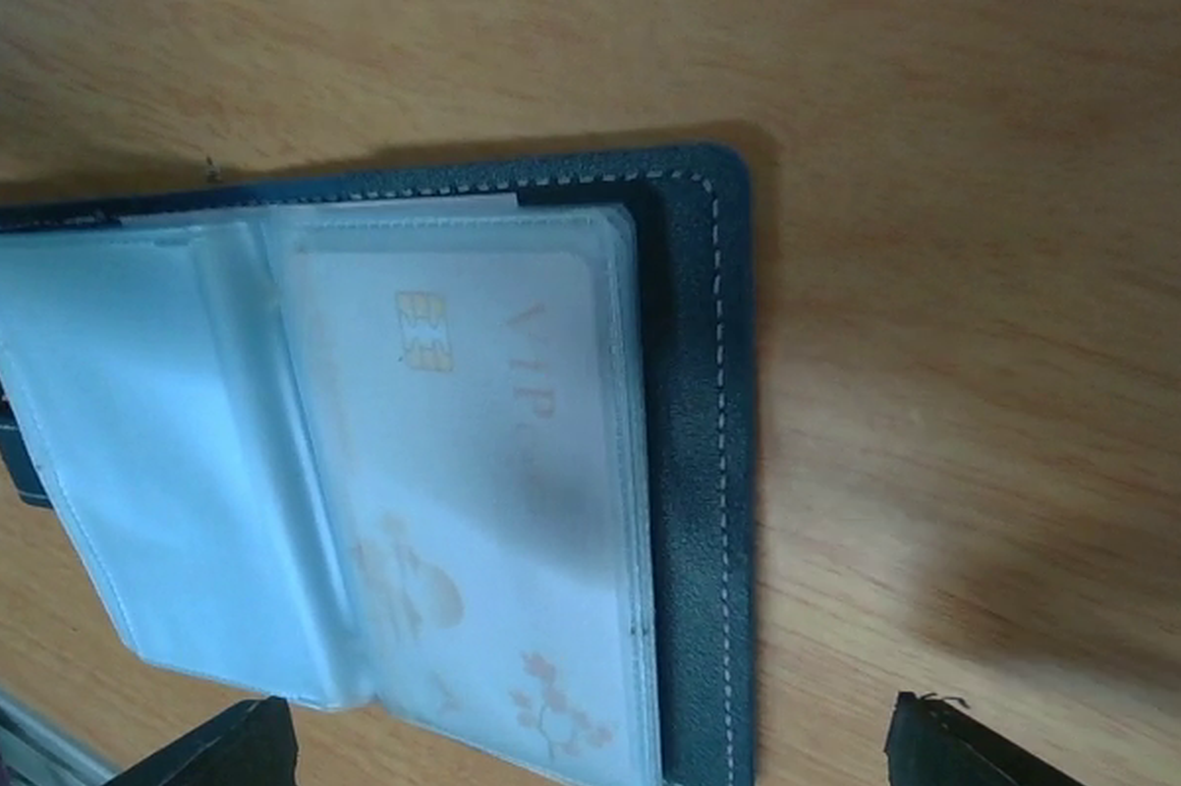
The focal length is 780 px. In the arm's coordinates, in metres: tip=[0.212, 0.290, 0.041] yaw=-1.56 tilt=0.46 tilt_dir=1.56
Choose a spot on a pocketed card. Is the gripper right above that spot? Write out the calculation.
Pocketed card: at (466, 342)
Where the gripper would land: (654, 644)
Error right in the picture: about -0.029 m
Error up in the picture: about 0.042 m
Picture right, in the arm's axes = (cos(yaw), sin(yaw)) = (cos(-1.56), sin(-1.56)) = (0.011, -1.000)
Picture up, in the arm's axes = (-sin(yaw), cos(yaw)) = (1.000, 0.011)
Move = error right * picture right + error up * picture up = -0.029 * (0.011, -1.000) + 0.042 * (1.000, 0.011) = (0.042, 0.029) m
New position = tip + move = (0.212, 0.290) + (0.042, 0.029) = (0.254, 0.319) m
Distance to move = sqrt(0.042^2 + 0.029^2) = 0.051 m
Lined up (within 0.02 m)? 0.051 >= 0.02, so no
